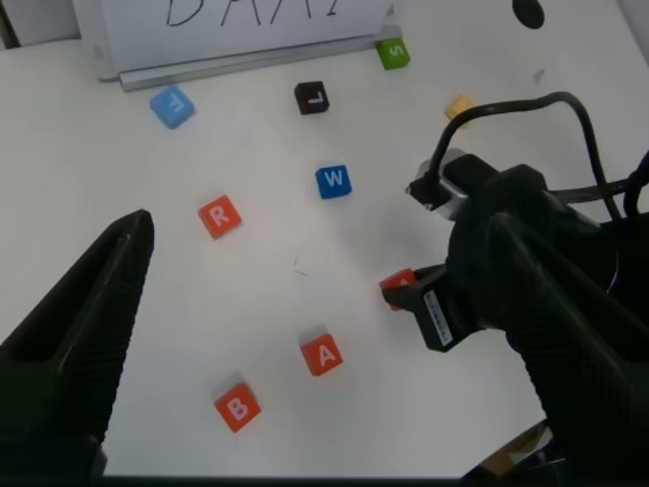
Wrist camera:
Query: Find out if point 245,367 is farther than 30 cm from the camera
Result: yep
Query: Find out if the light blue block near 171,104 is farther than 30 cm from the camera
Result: yep
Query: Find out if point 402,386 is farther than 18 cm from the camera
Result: yep
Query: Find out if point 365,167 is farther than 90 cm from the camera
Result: nope
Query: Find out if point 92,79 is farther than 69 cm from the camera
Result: nope
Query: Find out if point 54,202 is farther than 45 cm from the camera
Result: nope
